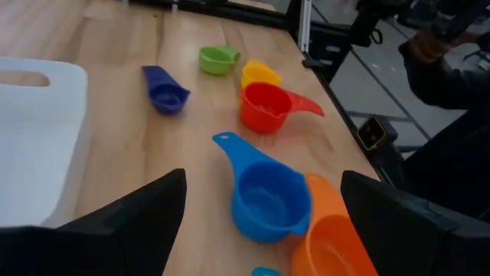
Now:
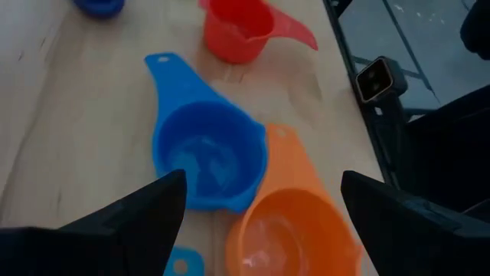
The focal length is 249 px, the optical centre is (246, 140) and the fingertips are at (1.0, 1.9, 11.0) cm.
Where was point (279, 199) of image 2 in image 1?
[326, 223]
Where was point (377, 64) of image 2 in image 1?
[370, 120]
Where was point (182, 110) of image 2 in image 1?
[248, 170]
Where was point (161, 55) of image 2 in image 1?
[222, 134]
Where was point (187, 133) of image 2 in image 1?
[250, 186]
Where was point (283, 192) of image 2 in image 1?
[327, 219]
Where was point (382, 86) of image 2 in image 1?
[378, 136]
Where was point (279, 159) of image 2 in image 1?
[319, 196]
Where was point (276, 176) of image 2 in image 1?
[320, 208]
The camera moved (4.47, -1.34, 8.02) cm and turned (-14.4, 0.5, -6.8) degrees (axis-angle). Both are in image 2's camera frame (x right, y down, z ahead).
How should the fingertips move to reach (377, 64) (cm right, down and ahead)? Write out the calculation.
In image 1: (370, 120)
Lens distortion: small
With the camera's turn undone = (370, 120) rotated by (14.4, -0.5, 6.8) degrees = (378, 71)
Parallax in y = 71 − 64 = 7 px, too small to triangulate
Depth by eye ≈ 29.3 cm
Right of the camera ≈ 15.5 cm
Down from the camera ≈ -9.1 cm
Offset = (right, down, depth) − fingertips = (15.5, -9.1, 29.3) − (1.0, 1.9, 11.0) = (14.5, -11.0, 18.3) cm
Between the fingers? no
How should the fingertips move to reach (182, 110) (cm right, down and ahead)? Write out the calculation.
In image 1: (248, 170)
Lens distortion: small
With the camera's turn undone = (248, 170) rotated by (14.4, -0.5, 6.8) degrees = (246, 107)
Parallax in x = 246 − 182 = 64 px
Pixels from centre = 246 − 246 = 0 px
Depth = (focal length × move right − pixels from centre × move ahead) / parallax = (249 × 4.47 − 0 × 8.02) / 64 = (1113.03 − 0) / 64 = 1113.03 / 64 = 17.4 cm
Right of the camera = (x − centre x) × depth / focal length = (182 − 246) × 17.4 / 249 = -4.5 cm
Down from the camera = (y − centre y) × depth / focal length = (110 − 140) × 17.4 / 249 = -2.1 cm
Offset = (right, down, depth) − fingertips = (-4.5, -2.1, 17.4) − (1.0, 1.9, 11.0) = (-5.5, -4.0, 6.4) cm
Between the fingers? no
